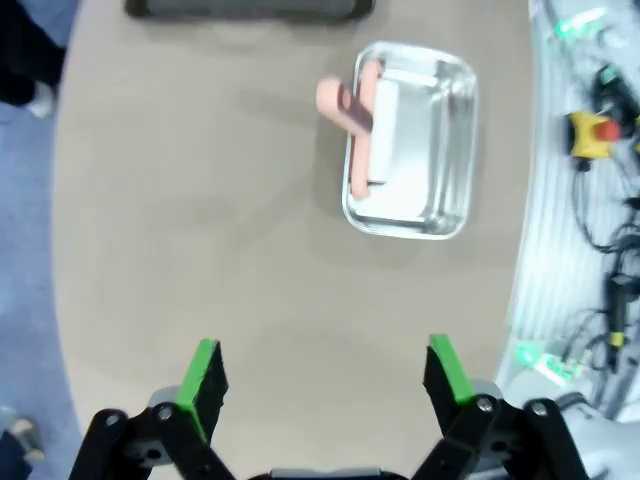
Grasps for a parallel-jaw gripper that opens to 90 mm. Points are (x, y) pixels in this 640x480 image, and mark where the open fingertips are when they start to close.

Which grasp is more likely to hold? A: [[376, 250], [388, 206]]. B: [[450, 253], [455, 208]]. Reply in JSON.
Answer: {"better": "A", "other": "finger_hits_object"}

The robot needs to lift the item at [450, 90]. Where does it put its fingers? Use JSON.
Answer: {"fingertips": [[436, 137], [480, 138]]}

